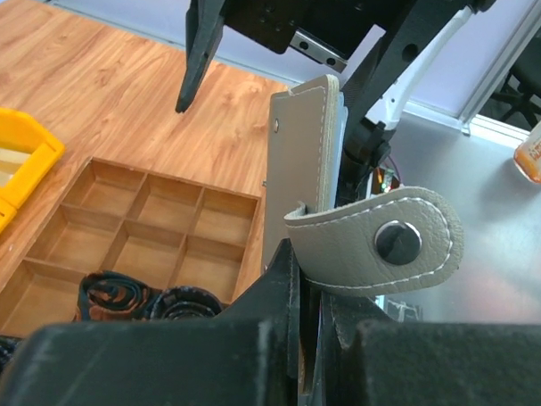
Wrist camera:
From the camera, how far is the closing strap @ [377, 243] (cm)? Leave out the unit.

7.8

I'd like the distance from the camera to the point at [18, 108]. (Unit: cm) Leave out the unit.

68.3

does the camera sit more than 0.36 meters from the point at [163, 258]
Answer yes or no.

Yes

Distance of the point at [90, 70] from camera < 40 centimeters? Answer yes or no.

No

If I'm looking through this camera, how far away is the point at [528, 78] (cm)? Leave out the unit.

196.0

